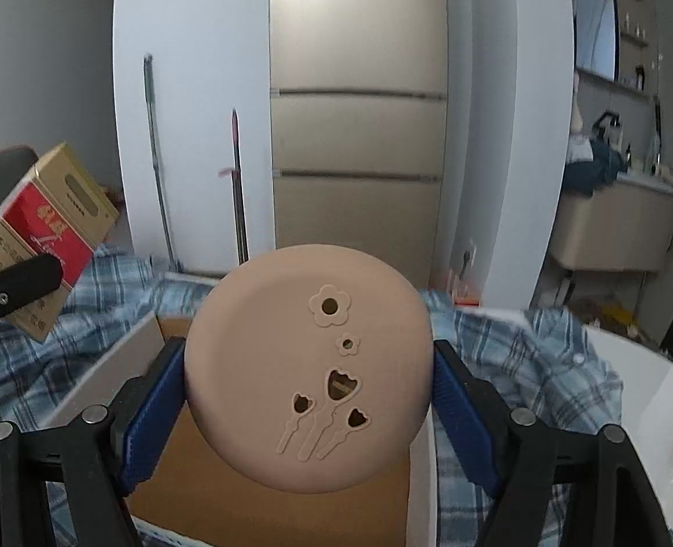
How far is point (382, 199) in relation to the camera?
106.1 cm

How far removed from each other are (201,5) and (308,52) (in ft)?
2.67

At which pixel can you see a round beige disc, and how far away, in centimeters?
(307, 371), 9.8 centimeters

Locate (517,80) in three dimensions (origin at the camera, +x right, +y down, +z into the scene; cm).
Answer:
(60.5, -60.5, 92.2)

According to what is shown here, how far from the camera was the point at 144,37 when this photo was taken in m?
1.22

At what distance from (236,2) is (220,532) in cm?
168.3

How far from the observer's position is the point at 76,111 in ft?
7.40

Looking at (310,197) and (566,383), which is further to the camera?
(310,197)

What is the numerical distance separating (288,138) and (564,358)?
3.042 feet

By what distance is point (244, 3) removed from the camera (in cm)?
116.0

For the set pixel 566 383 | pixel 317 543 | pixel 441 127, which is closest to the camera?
pixel 317 543

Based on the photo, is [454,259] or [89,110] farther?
[89,110]

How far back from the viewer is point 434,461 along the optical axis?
184mm

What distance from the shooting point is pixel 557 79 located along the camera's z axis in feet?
2.94

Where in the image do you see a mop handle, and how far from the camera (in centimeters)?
(157, 157), 150.4 centimeters

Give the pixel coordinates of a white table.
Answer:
[654, 400]

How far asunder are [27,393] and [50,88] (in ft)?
10.10

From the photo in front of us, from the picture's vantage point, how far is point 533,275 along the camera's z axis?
1.25 m

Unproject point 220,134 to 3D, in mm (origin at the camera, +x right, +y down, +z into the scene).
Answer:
(-518, -622, 1452)

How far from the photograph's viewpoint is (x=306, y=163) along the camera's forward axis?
40.20 inches
